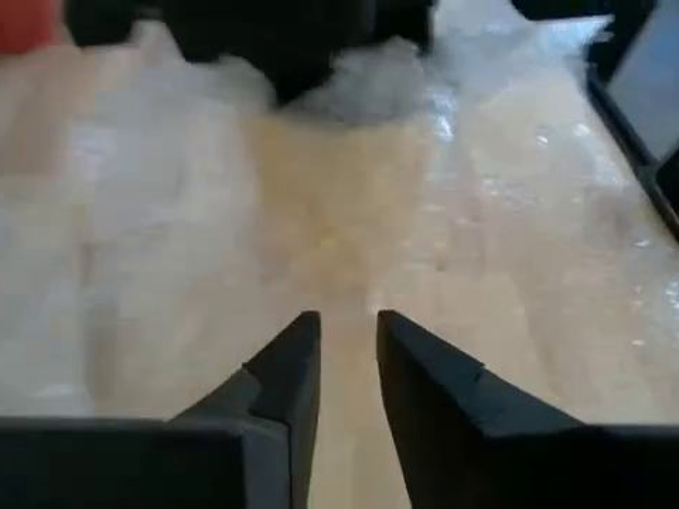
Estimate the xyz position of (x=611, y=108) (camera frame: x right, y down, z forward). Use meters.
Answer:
(0.195, -0.105, 0.344)

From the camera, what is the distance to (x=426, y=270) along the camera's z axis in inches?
9.71

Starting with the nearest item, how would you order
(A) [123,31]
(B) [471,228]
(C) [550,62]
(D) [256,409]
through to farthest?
1. (D) [256,409]
2. (A) [123,31]
3. (B) [471,228]
4. (C) [550,62]

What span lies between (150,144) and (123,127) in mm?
30

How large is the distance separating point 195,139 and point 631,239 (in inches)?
10.68

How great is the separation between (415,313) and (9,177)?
0.262m

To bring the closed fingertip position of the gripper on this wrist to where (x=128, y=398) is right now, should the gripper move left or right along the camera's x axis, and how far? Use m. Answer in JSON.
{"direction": "left", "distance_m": 0.094}

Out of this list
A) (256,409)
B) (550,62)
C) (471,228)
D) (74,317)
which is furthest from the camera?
(550,62)

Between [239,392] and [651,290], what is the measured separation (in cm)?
25.0

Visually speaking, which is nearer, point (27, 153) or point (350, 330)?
point (350, 330)

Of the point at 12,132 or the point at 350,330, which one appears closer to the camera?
the point at 350,330

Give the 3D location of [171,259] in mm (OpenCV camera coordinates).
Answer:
(-91, 3, 241)

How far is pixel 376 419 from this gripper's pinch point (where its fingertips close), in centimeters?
10.1

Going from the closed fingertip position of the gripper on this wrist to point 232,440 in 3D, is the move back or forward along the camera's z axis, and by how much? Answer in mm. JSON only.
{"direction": "back", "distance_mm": 75}

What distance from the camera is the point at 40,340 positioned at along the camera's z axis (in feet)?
0.678

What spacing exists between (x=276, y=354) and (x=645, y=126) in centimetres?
35.4

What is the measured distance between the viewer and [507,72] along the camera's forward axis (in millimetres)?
371

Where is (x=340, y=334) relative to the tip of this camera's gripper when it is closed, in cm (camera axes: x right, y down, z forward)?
(-0.1, 1.8, 11.1)

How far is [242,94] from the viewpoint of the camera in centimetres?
34.0

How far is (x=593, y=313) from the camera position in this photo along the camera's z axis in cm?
23.5

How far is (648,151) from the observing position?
1.013 ft

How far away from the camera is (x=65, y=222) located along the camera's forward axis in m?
0.252

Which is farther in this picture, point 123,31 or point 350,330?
point 350,330

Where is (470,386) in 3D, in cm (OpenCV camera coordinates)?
(2.0, 2.0, 7.1)

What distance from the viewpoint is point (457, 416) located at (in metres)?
0.067

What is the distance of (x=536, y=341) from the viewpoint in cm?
22.4

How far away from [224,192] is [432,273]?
131 mm
